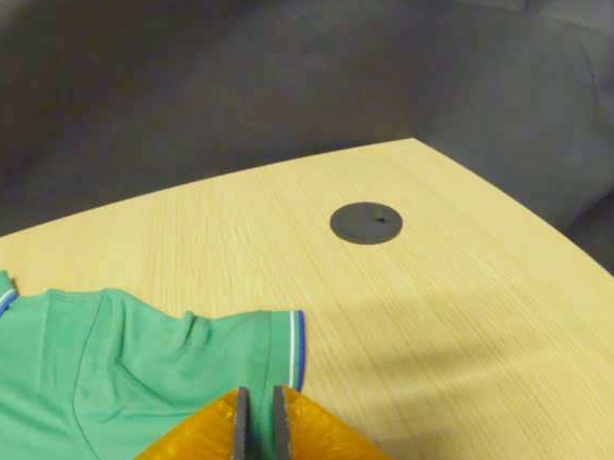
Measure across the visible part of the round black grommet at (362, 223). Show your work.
True span ≈ 6.1 cm
Edge pixels: (330, 223), (402, 223)
Span in pixels = 402 − 330 = 72 px
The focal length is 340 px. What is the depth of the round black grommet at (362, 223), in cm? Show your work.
Distance from the camera = focal length × true span ÷ span in pixels = 340 × 6.1 ÷ 72 = 28.8 cm
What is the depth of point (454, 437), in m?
0.123
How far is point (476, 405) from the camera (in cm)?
13.4
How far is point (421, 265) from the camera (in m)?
0.225
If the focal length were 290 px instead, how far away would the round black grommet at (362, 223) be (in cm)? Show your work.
Distance from the camera = focal length × true span ÷ span in pixels = 290 × 6.1 ÷ 72 = 24.6 cm
